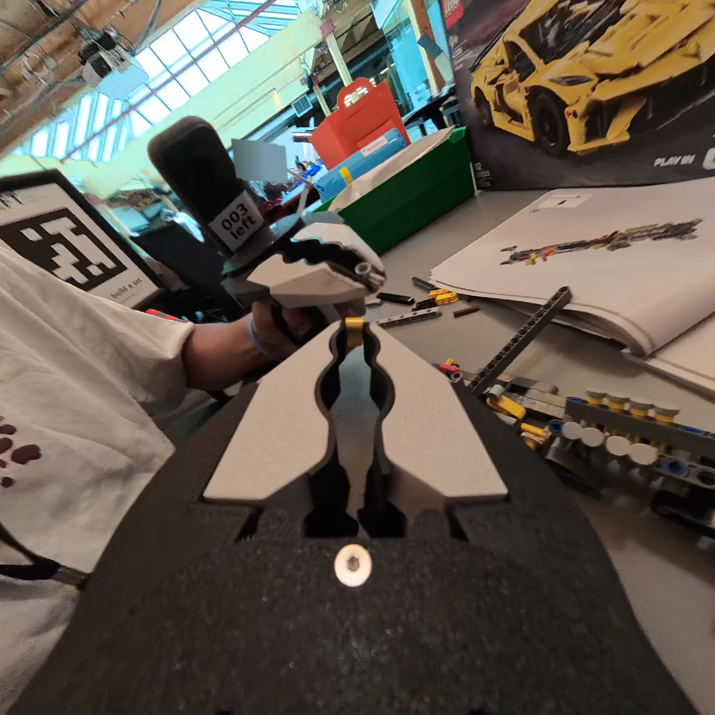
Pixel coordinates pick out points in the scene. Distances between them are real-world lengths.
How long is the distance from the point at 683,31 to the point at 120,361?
58.8 cm

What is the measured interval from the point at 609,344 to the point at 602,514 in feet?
0.372

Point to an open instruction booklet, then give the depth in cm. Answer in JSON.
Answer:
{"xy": [584, 268], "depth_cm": 24.2}

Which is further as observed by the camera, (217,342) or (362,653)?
(217,342)

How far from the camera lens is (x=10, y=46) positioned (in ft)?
10.755

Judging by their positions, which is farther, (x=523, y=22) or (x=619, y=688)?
(x=523, y=22)

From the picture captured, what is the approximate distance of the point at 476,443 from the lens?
7.5 cm

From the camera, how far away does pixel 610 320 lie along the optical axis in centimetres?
17.8

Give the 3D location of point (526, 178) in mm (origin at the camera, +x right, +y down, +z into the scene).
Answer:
(237, -253, 424)

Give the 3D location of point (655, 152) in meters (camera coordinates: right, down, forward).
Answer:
(0.274, -0.190, 0.277)

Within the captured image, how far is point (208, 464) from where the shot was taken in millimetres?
71

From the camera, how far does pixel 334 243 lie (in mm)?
164

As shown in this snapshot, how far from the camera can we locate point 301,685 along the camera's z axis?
39mm

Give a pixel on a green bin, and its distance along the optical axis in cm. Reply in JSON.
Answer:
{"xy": [408, 206], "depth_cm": 50.8}

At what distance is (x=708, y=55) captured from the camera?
218 millimetres

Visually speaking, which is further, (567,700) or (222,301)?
(222,301)

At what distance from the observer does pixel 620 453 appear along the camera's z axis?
12.0 centimetres

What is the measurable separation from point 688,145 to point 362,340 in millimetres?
345

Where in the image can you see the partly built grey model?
[623,436]

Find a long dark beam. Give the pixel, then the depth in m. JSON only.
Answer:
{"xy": [521, 339], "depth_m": 0.201}

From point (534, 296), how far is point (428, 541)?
0.237 metres
